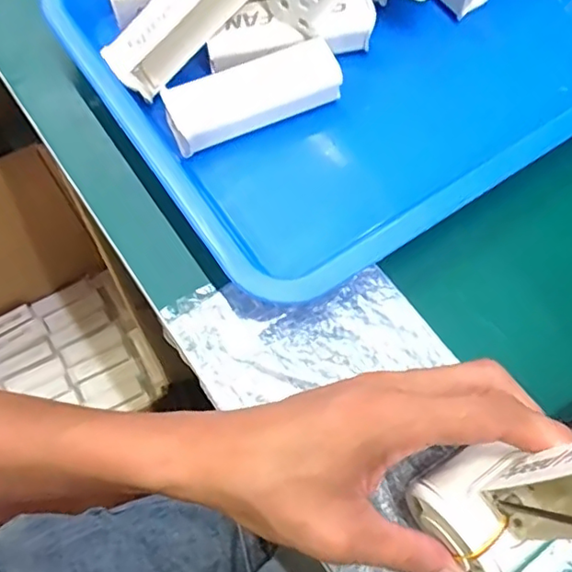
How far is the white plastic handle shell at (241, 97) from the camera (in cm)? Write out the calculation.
Edges: (169, 128), (338, 63)
True size ≈ 10.6 cm
Size in the image = √((338 - 169)² + (128 - 63)²) = 181 px
Focal length ≈ 590 px
Distance = focal length · true size / size in the image = 590 · 10.6 / 181 = 34.6 cm
